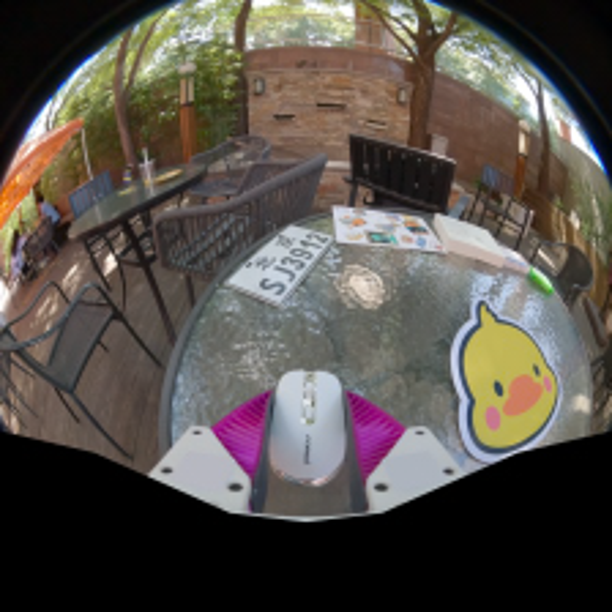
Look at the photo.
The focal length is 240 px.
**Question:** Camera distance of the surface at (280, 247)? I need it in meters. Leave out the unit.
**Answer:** 0.356

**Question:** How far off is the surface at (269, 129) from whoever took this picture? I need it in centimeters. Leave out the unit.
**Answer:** 296.8

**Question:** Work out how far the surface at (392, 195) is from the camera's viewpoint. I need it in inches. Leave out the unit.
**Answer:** 35.3

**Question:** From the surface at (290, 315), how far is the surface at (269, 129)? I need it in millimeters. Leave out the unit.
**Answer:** 3910

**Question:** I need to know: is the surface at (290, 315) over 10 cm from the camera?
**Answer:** Yes

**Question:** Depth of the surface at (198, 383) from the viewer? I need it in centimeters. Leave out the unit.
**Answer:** 20.3

